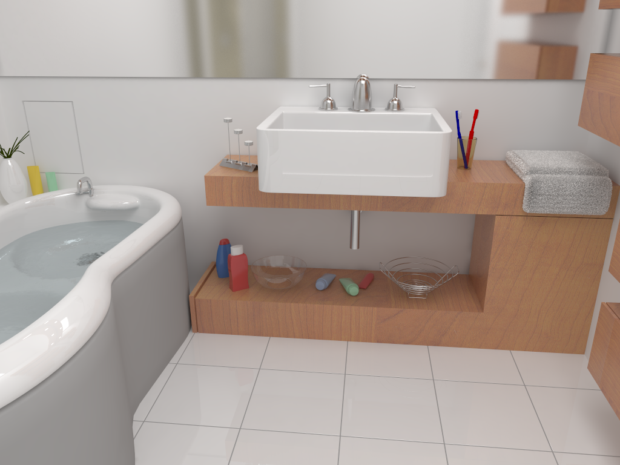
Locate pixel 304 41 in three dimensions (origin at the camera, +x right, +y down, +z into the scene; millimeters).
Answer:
(-23, -778, 2188)

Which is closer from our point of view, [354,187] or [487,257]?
[354,187]

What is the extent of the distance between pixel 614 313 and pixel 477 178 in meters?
0.67

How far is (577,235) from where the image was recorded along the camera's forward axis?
6.56 feet

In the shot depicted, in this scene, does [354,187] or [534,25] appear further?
[534,25]

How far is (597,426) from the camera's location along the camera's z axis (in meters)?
1.79

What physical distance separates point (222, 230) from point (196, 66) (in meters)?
0.75

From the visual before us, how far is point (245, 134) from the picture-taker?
2.36 meters

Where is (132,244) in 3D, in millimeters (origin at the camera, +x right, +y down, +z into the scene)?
(-603, 42, 1821)

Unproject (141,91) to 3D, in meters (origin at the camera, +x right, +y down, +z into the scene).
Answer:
(-0.73, -0.62, 2.34)

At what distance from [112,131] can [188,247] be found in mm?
634

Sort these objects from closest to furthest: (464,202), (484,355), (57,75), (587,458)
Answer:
(587,458) → (464,202) → (484,355) → (57,75)

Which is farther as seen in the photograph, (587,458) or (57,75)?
(57,75)

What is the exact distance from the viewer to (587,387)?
198 centimetres

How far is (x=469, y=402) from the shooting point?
1.90 m

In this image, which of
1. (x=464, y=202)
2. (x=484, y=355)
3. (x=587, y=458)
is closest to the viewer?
(x=587, y=458)

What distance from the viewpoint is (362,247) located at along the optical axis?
250 centimetres

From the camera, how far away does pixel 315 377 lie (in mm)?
2042

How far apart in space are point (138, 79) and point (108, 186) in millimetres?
498

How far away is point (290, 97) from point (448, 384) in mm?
1320

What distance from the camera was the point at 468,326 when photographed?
219 centimetres

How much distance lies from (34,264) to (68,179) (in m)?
0.68

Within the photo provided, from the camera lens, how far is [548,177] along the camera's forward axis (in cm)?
192
